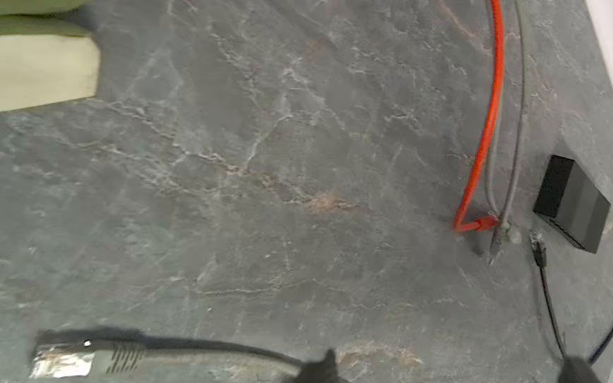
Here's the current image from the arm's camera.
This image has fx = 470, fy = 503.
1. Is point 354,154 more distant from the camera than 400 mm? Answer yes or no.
No.
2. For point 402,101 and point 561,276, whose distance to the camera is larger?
Point 561,276.
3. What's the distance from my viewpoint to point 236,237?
303 mm.
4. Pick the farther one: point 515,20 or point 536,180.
Point 536,180.
